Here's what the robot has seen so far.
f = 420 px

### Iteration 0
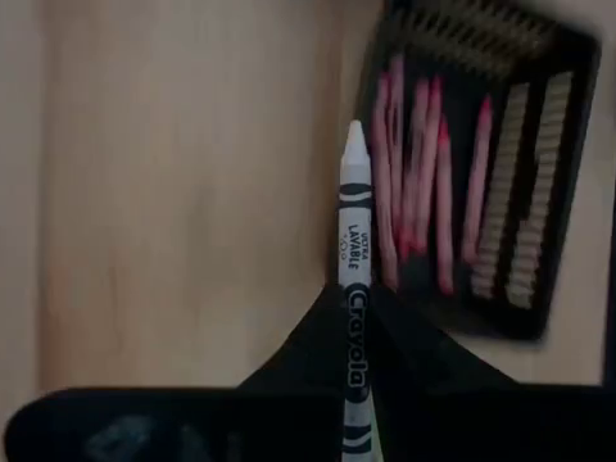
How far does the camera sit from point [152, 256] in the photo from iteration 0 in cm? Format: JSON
{"value_cm": 20.0}
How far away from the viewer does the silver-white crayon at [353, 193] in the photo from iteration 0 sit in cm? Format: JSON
{"value_cm": 10.2}

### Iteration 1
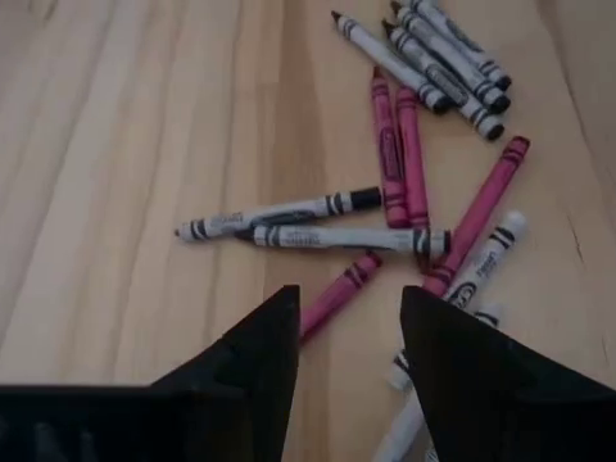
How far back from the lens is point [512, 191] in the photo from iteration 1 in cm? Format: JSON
{"value_cm": 17.2}
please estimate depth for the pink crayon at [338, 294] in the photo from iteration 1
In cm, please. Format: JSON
{"value_cm": 16.0}
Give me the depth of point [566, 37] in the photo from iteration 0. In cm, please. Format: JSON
{"value_cm": 19.9}
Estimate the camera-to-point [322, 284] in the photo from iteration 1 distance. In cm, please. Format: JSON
{"value_cm": 17.0}
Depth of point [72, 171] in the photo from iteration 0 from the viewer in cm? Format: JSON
{"value_cm": 19.0}
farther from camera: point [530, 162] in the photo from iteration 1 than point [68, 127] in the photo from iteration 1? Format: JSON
{"value": false}
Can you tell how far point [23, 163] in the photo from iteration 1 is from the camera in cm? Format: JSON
{"value_cm": 22.9}
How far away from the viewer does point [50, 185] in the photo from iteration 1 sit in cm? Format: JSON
{"value_cm": 21.9}
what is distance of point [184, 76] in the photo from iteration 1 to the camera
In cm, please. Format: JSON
{"value_cm": 23.7}
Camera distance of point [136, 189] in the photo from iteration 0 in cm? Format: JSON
{"value_cm": 19.7}
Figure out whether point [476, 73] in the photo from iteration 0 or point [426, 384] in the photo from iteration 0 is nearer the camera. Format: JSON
{"value": "point [426, 384] in the photo from iteration 0"}
